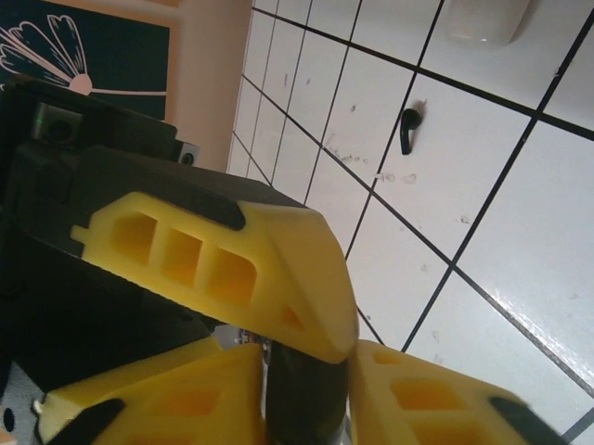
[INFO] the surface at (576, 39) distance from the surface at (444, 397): 7.5 inches
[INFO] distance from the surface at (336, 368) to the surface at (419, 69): 9.6 inches
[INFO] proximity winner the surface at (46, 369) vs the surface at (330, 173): the surface at (46, 369)
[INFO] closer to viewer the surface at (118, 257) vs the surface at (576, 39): the surface at (118, 257)
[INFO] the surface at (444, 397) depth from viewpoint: 2.6 inches
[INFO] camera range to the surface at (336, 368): 3.1 inches
